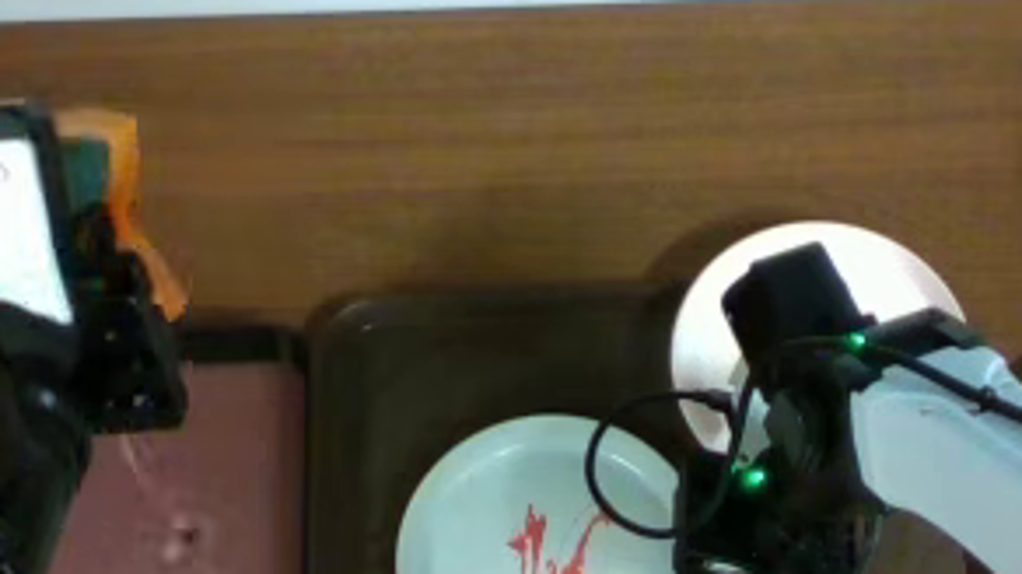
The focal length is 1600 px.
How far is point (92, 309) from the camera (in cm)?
57.0
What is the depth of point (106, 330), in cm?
57.7
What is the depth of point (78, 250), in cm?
59.1
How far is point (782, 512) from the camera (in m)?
0.804
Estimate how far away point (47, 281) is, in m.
0.578
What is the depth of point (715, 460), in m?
0.858
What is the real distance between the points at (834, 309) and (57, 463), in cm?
38.5
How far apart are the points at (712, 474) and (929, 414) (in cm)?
22.8
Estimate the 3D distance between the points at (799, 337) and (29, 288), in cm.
36.0
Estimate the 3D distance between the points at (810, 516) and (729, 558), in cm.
5.6
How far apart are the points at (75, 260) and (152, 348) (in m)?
0.043
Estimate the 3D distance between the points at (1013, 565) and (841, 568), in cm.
26.4
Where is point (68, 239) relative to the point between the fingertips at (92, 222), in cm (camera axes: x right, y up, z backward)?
0.7, -1.6, 5.8
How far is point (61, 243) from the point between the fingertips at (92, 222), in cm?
6.5
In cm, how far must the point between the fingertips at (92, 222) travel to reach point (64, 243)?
6.6
